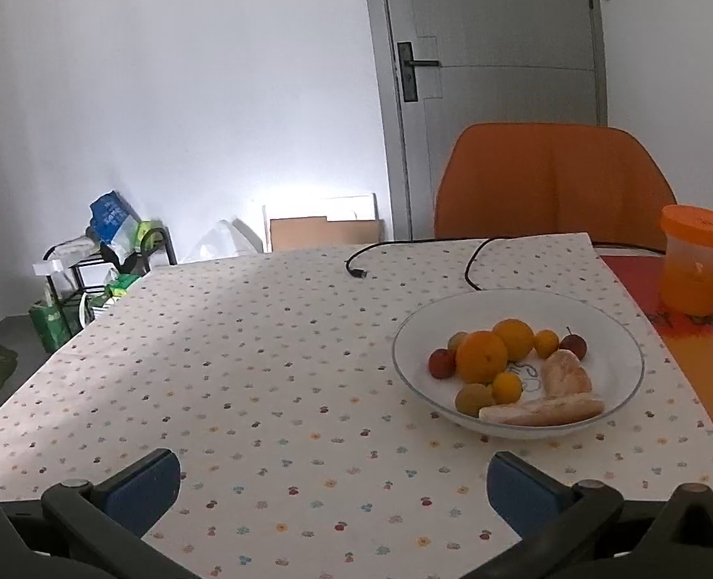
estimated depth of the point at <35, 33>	1702 millimetres.
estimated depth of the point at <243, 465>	325 millimetres.
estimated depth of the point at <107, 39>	1725 millimetres.
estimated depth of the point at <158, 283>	703 millimetres.
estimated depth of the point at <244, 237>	1909 millimetres.
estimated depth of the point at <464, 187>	832 millimetres.
